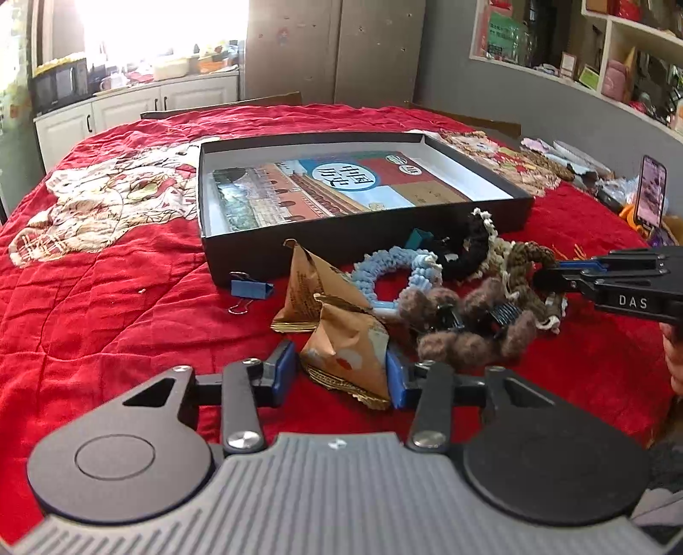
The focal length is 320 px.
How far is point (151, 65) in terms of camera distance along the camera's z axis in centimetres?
137.5

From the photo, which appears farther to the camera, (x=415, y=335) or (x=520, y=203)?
(x=520, y=203)

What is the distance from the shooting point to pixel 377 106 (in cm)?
153.2

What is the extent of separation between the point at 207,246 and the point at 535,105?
1301 mm

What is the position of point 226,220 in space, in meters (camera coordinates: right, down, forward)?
(-0.096, -0.043, 0.258)

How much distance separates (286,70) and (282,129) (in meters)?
1.038

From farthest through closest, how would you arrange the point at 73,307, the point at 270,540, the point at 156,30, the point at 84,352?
the point at 156,30 → the point at 73,307 → the point at 84,352 → the point at 270,540

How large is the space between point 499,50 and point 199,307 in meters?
1.532

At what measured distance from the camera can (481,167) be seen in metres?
0.352

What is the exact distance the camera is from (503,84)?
3.468 ft

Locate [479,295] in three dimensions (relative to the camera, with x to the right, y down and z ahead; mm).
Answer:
(82, 14, 172)

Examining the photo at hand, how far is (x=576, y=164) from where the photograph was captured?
672 millimetres

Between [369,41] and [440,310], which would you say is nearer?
[440,310]

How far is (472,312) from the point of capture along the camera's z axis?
167 millimetres

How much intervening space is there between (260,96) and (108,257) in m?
1.381

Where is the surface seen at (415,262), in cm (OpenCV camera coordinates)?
(4.9, -0.6, 19.9)

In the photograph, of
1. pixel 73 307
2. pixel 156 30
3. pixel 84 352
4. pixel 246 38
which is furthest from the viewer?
pixel 156 30

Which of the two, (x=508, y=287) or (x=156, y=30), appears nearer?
(x=508, y=287)

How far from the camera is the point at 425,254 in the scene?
0.689ft

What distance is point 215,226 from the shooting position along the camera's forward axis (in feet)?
0.818

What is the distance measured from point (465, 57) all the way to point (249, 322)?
1.621 meters

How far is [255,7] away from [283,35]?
0.662 ft

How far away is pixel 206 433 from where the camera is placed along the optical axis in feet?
0.425
